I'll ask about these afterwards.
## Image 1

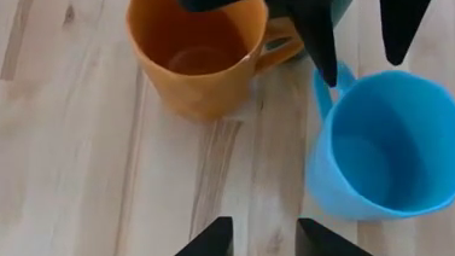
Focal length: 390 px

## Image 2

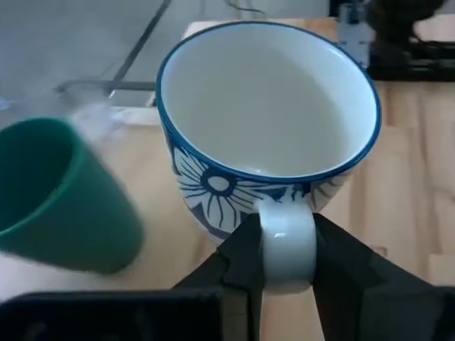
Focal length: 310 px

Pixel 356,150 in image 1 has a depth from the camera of 314 millimetres.
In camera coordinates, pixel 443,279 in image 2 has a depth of 301 millimetres.
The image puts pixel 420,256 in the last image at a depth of 320 millimetres.
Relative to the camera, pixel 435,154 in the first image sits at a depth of 253 millimetres.
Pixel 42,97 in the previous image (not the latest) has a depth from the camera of 331 millimetres.
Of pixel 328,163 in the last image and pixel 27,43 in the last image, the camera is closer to pixel 328,163 in the last image.
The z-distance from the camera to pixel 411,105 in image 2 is 437 millimetres.
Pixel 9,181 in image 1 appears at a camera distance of 307 millimetres.
